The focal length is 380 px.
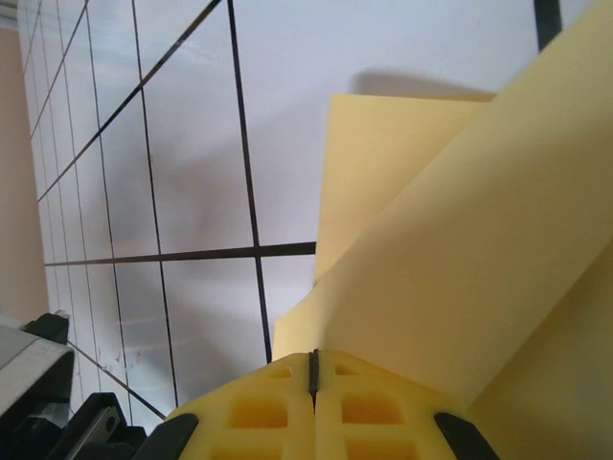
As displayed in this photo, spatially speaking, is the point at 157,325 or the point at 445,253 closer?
the point at 445,253

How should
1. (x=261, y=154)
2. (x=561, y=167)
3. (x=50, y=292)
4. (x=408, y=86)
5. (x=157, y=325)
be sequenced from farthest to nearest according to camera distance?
(x=50, y=292) > (x=157, y=325) > (x=261, y=154) > (x=408, y=86) > (x=561, y=167)

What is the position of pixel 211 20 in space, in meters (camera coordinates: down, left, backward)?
(-0.087, 0.039, -0.152)

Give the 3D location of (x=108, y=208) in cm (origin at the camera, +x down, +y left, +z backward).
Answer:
(-2.0, 15.2, -28.9)

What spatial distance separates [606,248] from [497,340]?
2.3 centimetres

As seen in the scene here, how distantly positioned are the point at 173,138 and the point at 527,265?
17.2 cm

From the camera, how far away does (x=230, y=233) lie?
155mm

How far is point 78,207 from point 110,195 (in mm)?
120

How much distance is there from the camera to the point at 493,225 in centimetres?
6.5

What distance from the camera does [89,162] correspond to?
32.3cm

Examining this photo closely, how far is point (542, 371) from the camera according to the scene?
0.236 ft

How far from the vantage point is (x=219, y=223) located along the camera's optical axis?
0.16 m

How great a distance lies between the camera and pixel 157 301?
22.5cm

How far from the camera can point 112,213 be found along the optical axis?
283 millimetres

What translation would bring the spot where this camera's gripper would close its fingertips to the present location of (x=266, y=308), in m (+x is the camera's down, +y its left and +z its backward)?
(-0.007, 0.017, -0.047)

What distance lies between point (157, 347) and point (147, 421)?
0.226ft

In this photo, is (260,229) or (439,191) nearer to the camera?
(439,191)

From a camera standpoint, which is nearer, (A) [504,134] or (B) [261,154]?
(A) [504,134]

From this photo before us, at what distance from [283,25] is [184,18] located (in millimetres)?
77

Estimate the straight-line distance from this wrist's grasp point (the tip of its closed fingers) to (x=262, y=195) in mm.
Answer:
67

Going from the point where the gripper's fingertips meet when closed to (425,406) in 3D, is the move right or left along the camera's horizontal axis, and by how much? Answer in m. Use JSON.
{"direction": "right", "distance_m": 0.018}

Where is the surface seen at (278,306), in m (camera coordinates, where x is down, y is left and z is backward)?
(0.026, 0.010, -0.134)

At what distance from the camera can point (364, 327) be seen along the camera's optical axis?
0.08 metres

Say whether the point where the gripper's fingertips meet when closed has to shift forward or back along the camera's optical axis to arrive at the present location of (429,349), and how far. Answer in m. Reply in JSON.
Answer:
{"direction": "back", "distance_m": 0.020}

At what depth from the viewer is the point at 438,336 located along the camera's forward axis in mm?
72

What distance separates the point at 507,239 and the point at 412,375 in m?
0.03

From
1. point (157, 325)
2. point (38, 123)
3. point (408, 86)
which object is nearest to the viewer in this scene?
point (408, 86)
